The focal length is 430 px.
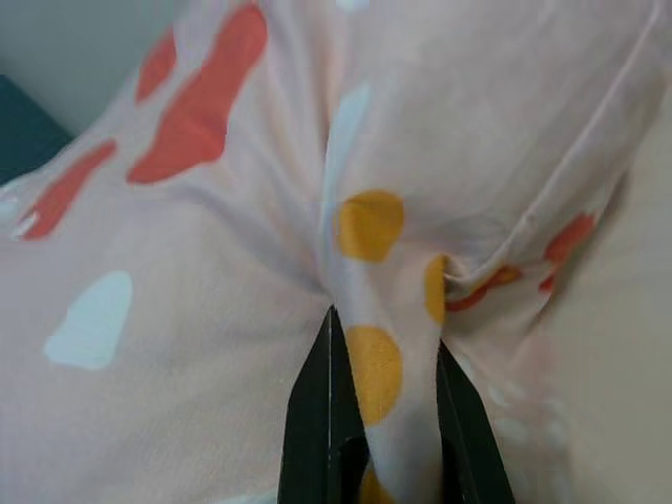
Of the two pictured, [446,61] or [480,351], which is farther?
[480,351]

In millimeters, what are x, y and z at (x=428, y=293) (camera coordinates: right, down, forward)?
(16, 9, 75)

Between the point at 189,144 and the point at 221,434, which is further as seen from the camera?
the point at 189,144

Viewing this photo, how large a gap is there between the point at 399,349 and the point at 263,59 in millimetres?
91

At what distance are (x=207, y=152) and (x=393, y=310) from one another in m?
0.077

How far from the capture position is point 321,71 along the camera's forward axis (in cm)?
10.9

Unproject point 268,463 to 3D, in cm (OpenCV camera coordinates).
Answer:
(-1.5, 4.5, 8.5)

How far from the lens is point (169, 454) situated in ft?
0.295

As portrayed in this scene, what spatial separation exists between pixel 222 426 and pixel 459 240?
0.222ft

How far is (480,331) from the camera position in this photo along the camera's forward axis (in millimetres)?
116

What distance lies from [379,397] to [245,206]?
0.069 m

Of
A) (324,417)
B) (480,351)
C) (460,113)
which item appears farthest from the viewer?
(480,351)

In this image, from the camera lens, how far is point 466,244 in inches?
3.73

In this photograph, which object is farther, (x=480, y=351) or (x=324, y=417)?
(x=480, y=351)

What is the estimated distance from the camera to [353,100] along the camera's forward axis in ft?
0.306

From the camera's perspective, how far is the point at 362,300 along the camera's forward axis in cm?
7.2

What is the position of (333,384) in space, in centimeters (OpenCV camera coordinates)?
(-0.1, 2.4, 7.1)

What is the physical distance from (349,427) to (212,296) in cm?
5.5

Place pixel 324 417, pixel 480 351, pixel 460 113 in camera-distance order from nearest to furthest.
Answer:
pixel 324 417 < pixel 460 113 < pixel 480 351

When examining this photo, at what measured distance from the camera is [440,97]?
0.089m

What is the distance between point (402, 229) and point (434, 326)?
1.9 cm

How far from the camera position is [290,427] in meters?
0.068

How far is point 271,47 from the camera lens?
0.392 feet
